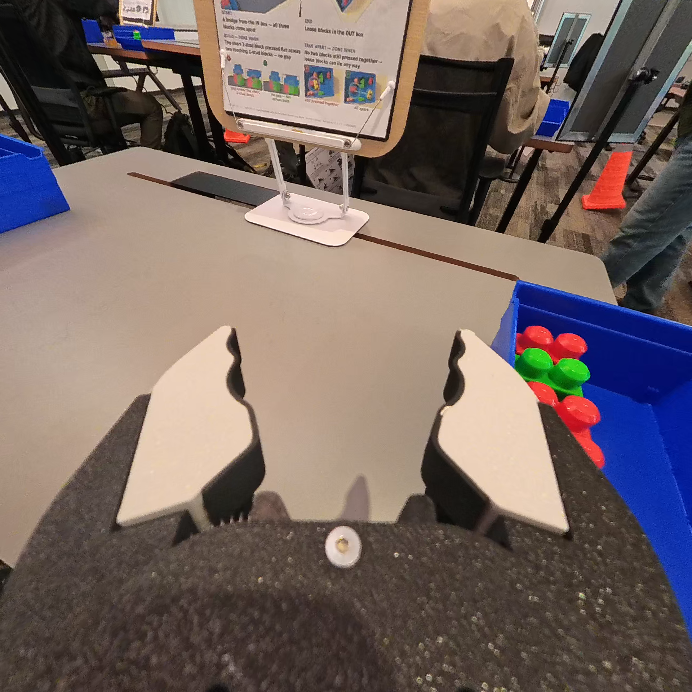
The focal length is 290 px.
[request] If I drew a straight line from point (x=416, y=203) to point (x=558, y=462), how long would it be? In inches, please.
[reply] Just about 49.2 inches.
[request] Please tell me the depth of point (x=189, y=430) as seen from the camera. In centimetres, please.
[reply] About 7.4 centimetres.
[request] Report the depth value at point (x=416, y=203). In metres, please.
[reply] Depth: 1.146 metres.
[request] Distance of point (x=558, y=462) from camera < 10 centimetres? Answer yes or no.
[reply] yes
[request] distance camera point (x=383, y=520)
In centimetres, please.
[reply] About 24.6 centimetres.
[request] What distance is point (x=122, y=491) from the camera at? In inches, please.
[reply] 2.4 inches from the camera.
